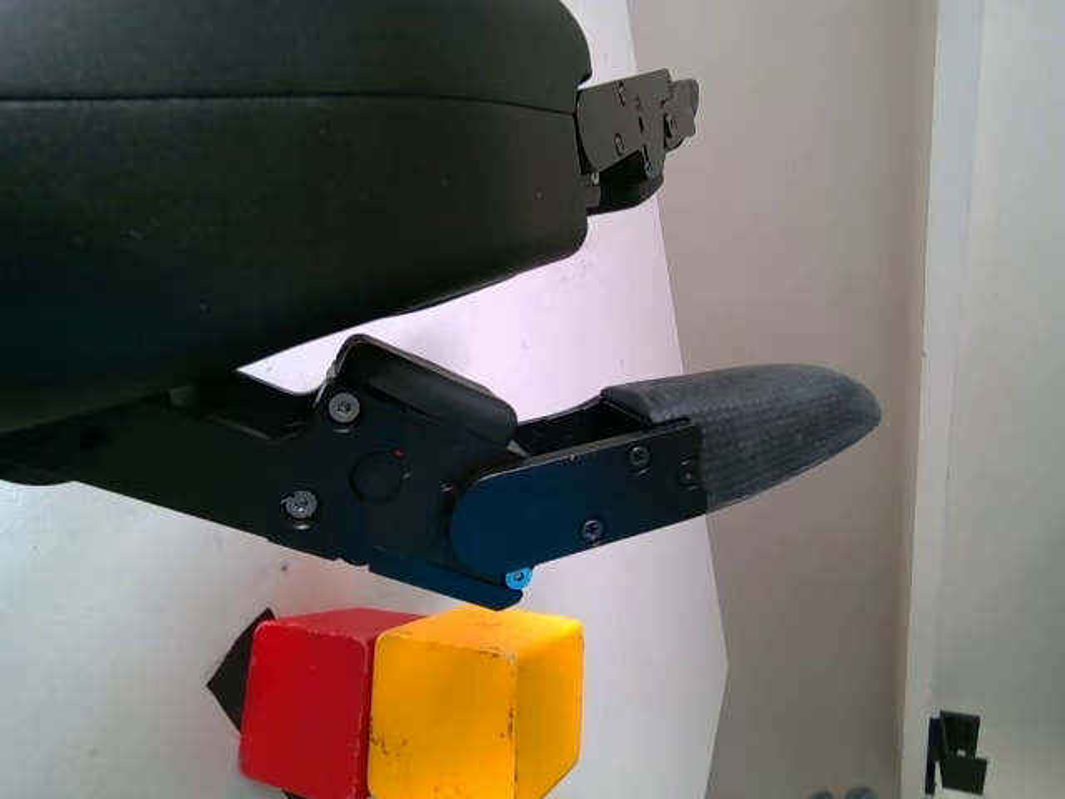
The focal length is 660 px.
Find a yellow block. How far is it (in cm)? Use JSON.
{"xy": [478, 689], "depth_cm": 17.5}
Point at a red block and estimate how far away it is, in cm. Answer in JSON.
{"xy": [305, 731], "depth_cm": 18.8}
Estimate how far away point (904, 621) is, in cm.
66.3
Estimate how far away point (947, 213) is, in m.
0.473
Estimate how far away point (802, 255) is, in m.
0.584
